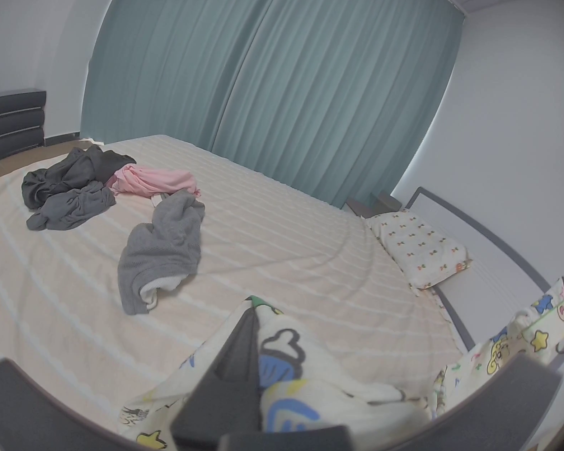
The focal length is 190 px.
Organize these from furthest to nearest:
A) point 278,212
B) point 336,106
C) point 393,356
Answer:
1. point 336,106
2. point 278,212
3. point 393,356

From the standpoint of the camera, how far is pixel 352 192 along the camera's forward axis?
168.2cm

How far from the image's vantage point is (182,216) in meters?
0.397

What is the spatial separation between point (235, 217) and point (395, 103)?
1.606m

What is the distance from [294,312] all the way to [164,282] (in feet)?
0.942

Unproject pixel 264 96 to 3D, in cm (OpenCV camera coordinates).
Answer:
(-11.8, -98.5, 122.7)

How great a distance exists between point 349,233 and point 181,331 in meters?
0.905

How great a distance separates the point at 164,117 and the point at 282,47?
1145mm

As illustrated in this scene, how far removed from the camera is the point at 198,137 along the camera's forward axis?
1351 mm

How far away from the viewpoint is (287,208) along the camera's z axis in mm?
915

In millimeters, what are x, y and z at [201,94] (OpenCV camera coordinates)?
(-622, -1043, 1182)

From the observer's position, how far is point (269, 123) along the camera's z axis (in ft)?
4.361

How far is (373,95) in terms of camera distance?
1.213 m

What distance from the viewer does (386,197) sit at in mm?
1572

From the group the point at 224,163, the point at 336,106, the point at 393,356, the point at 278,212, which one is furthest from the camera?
the point at 336,106

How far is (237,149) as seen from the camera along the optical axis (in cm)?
143.0

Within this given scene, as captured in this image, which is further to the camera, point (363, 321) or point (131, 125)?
point (131, 125)

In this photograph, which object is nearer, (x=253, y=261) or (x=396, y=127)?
(x=253, y=261)

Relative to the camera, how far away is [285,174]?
154.3cm

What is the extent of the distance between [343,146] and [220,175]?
106.0 cm

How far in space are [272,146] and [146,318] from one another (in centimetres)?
143.0

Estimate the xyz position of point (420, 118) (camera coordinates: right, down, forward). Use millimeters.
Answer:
(1252, -907, 1286)

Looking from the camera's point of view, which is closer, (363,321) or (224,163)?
(363,321)
